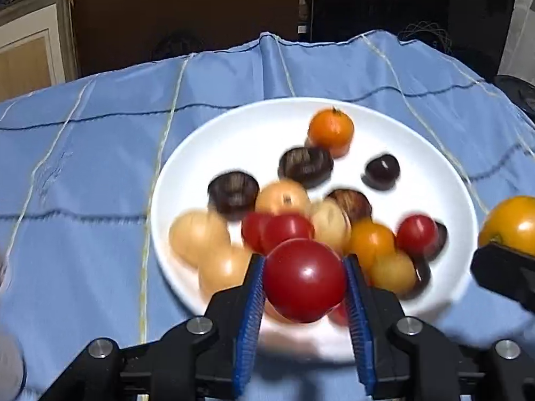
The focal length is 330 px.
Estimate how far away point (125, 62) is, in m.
1.010
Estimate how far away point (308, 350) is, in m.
0.162
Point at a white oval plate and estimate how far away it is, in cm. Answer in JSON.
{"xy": [223, 136], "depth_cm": 29.8}
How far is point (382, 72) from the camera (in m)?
0.437
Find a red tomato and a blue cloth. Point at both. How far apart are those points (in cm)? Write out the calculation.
Red tomato: at (305, 279), depth ≈ 10.2 cm
Blue cloth: at (84, 131), depth ≈ 33.4 cm
Difference across the image ≈ 28.4 cm
Depth difference = 33.4 − 10.2 = 23.2 cm
Straight-line distance = √(difference across the image² + depth difference²) = √(28.4² + 23.2²) = 36.7 cm
